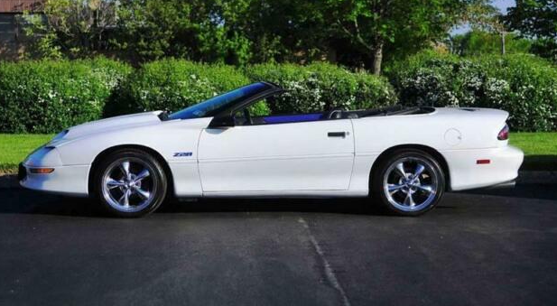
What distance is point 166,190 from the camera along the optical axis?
7.02m

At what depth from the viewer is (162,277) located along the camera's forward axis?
16.8 feet

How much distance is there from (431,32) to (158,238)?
18869 mm

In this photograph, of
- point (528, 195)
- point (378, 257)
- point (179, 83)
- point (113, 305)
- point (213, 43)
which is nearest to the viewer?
point (113, 305)

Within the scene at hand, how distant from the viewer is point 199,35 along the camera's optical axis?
88.8 feet

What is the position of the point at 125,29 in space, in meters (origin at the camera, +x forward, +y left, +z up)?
(27.86, 5.67, 4.57)

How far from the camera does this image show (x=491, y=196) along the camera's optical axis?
8.30 meters

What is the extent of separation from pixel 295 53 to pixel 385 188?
2127 centimetres

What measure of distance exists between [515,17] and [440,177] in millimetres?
4087

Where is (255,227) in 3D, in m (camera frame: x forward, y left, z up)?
(6.70, 0.21, -0.67)

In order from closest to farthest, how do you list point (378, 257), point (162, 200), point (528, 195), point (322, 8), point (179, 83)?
1. point (378, 257)
2. point (162, 200)
3. point (528, 195)
4. point (179, 83)
5. point (322, 8)

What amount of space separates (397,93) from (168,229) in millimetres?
9393

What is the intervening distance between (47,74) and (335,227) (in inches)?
382

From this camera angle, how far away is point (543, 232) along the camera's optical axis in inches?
257

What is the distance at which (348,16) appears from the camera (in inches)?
879

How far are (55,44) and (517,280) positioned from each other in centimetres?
2656

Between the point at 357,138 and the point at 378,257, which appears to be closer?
the point at 378,257

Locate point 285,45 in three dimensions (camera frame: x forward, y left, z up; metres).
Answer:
(27.99, -0.27, 3.99)

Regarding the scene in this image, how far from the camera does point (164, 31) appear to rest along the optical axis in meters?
27.2

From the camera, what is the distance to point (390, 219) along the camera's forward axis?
7030mm

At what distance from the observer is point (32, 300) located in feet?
15.3

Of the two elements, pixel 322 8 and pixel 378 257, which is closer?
pixel 378 257

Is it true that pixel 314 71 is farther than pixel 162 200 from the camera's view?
Yes
